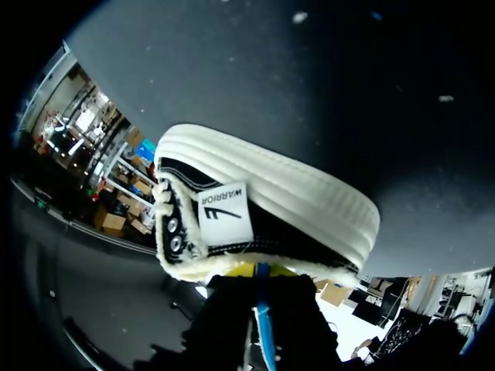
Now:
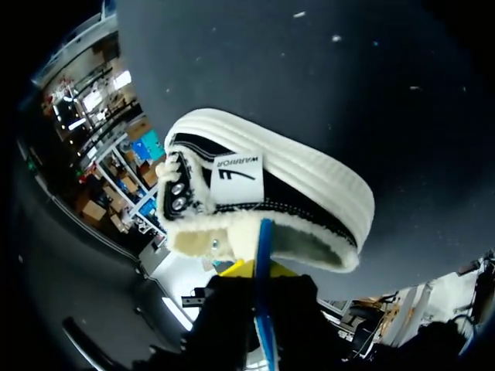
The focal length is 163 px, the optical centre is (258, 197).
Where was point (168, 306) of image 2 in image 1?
[202, 294]
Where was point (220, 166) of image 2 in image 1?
[205, 204]
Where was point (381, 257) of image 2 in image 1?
[391, 254]
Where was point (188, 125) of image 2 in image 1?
[170, 148]
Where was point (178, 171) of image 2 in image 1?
[170, 202]
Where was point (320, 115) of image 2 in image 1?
[303, 132]
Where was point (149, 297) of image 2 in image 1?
[182, 289]
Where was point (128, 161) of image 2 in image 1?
[136, 165]
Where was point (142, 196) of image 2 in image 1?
hidden
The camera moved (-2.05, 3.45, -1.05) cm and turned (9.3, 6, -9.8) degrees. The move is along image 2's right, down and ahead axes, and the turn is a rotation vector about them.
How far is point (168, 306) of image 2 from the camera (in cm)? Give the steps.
In image 1: (202, 294)
Lens distortion: too large to triangulate
Depth ≈ 313.5 cm
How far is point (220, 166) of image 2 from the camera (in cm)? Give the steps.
In image 1: (205, 204)
Lens distortion: small
Without the rotation = (205, 204) rotated by (-9.3, -6, 9.8) degrees = (182, 220)
Shift in y = 220 - 166 = 54 px
Pixels from centre = 220 - 197 = 23 px
Depth = (focal length * move down - pixels from centre * move ahead) / shift = (163 * 3.45 - 23 * (-1.05)) / 54 = (562.35 - (-24.15)) / 54 = 586.5 / 54 = 10.9 cm
